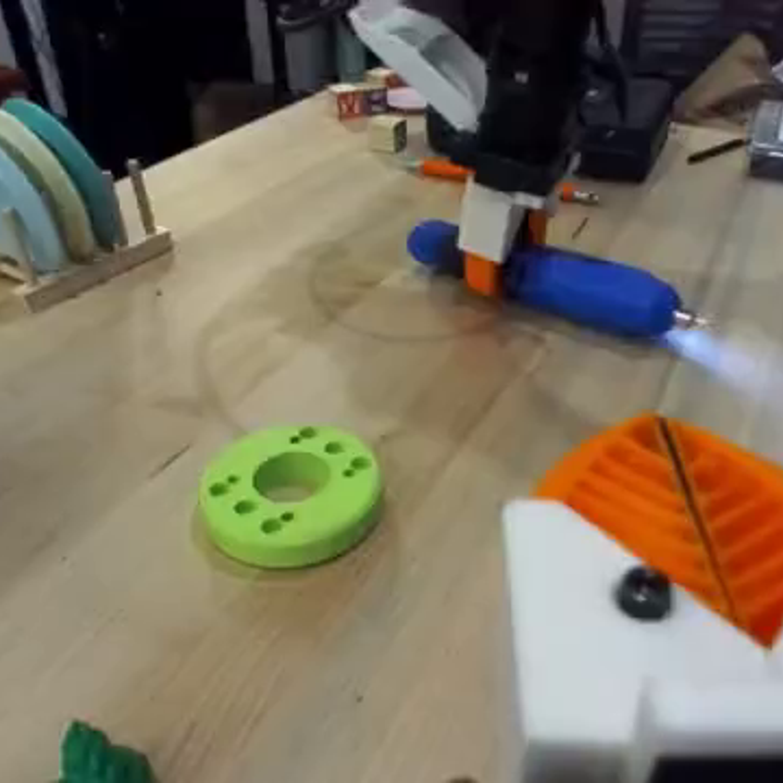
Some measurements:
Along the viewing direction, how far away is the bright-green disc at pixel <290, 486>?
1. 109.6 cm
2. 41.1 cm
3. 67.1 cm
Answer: 2
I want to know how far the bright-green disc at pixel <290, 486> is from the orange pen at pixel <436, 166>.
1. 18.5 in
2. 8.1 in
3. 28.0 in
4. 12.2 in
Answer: 1
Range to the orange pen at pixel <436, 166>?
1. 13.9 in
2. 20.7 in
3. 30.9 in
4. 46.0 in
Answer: 3
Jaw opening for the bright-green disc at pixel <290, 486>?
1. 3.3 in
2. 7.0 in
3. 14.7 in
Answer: 1
